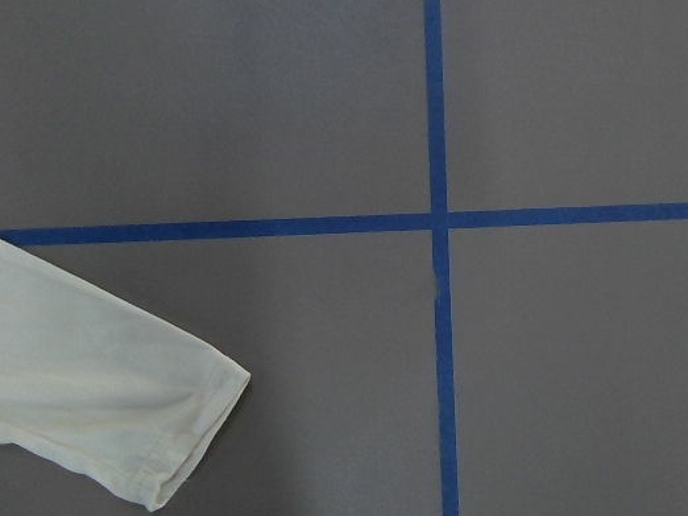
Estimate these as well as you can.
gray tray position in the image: Not visible
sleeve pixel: <56, 362>
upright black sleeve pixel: Not visible
